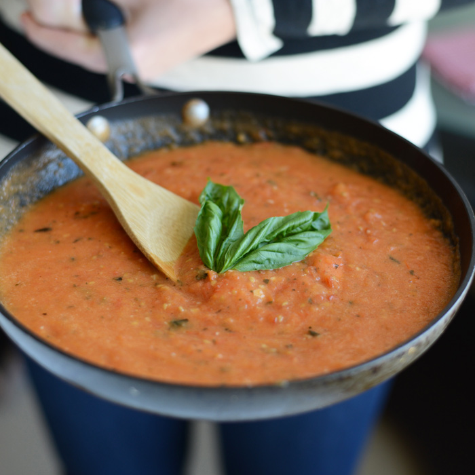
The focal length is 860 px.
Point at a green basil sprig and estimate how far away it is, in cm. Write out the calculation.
Pixel: (256, 240)
Edges: (195, 226), (322, 241)
Size in pixels = √((322 − 195)² + (241 − 226)²) = 128 px
Real size ≈ 6.9 cm
Depth = focal length × real size ÷ size in pixels = 860 × 6.9 ÷ 128 = 46.4 cm
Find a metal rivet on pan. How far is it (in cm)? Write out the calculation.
Pixel: (195, 112)
Edges: (186, 124), (204, 102)
Size in pixels = √((204 − 186)² + (124 − 102)²) = 28 px
Real size ≈ 1.8 cm
Depth = focal length × real size ÷ size in pixels = 860 × 1.8 ÷ 28 = 55.3 cm
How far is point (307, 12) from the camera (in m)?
0.52
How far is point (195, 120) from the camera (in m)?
0.56
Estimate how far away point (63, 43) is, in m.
0.55
